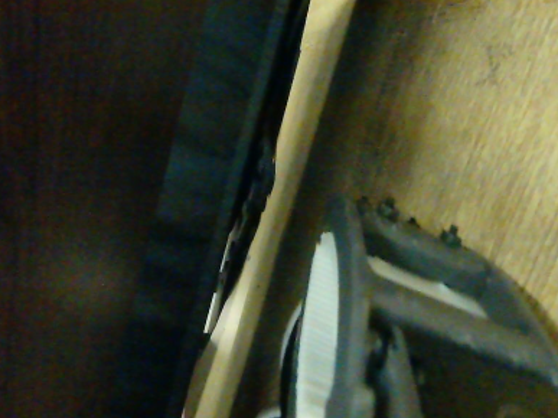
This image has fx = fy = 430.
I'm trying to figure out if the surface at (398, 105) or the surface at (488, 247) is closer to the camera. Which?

Should be the surface at (488, 247).

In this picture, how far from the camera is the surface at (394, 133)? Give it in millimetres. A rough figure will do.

About 140 millimetres from the camera.

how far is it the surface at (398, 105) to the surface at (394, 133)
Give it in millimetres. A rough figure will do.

Looks like 11 millimetres.

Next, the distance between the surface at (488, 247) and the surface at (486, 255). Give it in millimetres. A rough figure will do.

Somewhere around 2 millimetres.

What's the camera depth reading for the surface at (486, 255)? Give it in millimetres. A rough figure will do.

85 millimetres.

